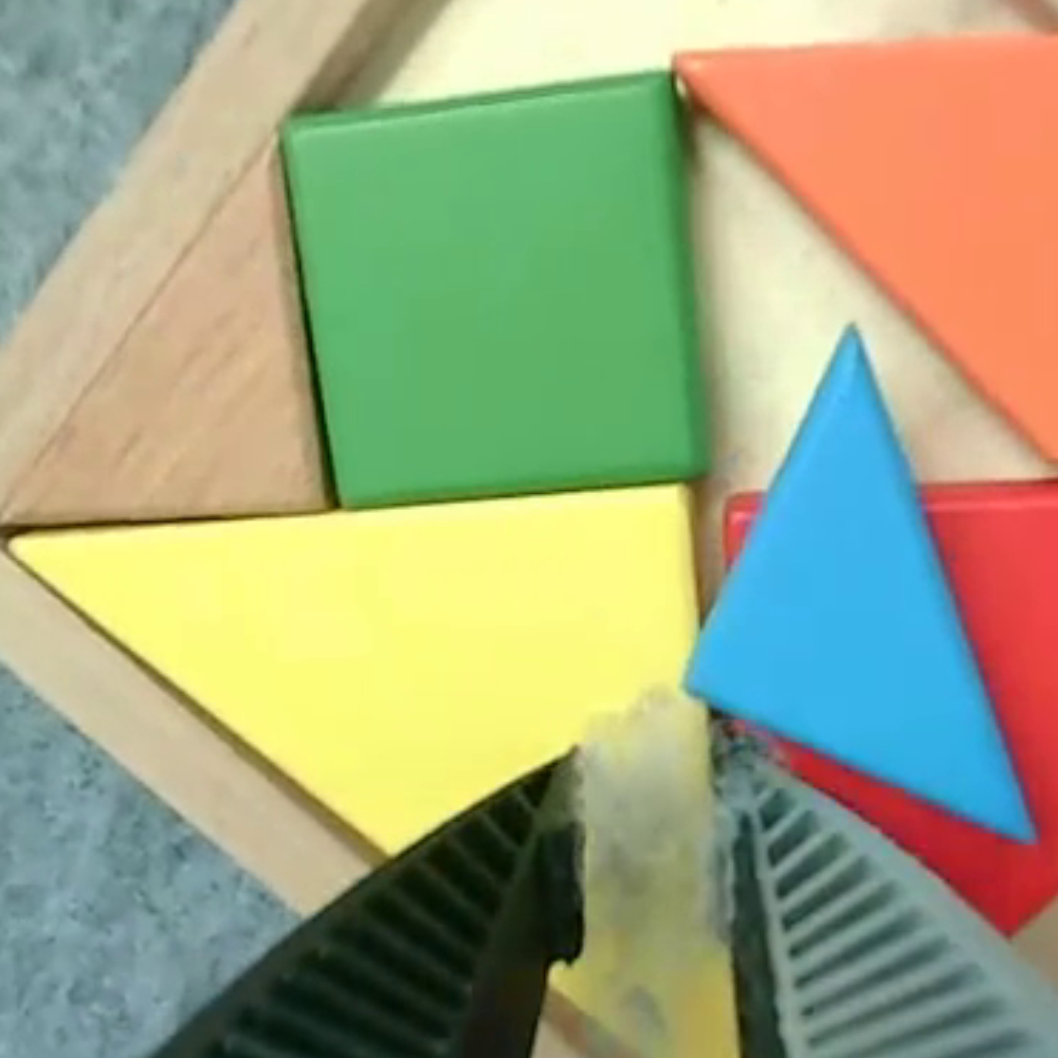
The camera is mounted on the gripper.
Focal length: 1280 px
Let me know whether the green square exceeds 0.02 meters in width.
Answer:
Yes.
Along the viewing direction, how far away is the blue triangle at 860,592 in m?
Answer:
Approximately 0.111 meters.
